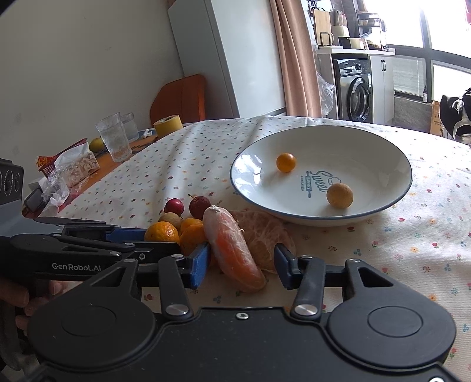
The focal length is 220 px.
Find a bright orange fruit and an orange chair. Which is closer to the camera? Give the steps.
Bright orange fruit: pixel (286, 162), depth ≈ 27.2 cm
Orange chair: pixel (180, 98), depth ≈ 116.1 cm
Compare the depths: 27.2 < 116.1
Answer: bright orange fruit
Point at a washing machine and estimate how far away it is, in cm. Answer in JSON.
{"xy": [355, 88], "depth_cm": 145.5}
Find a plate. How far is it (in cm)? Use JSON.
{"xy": [383, 164], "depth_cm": 22.2}
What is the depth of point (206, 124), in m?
0.60
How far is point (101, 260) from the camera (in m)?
0.11
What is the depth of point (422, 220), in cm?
16.1
